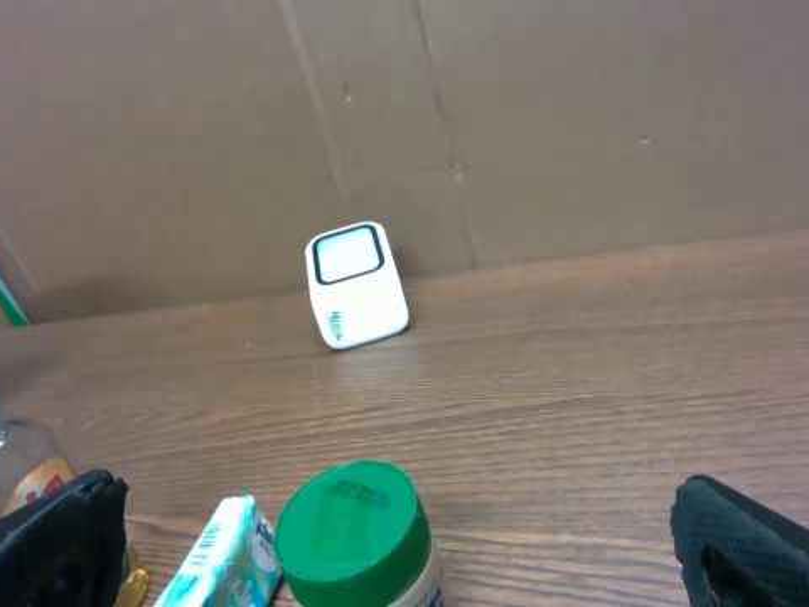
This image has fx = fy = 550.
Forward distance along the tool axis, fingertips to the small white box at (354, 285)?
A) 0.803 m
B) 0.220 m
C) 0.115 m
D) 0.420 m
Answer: D
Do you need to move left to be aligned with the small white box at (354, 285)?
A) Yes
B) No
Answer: A
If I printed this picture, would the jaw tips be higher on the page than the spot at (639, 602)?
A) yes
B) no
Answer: A
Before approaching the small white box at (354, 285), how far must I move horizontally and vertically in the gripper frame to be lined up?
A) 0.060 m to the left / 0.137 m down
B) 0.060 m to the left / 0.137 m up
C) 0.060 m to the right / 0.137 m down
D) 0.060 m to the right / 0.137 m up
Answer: A
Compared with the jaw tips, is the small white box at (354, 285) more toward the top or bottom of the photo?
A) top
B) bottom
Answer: A
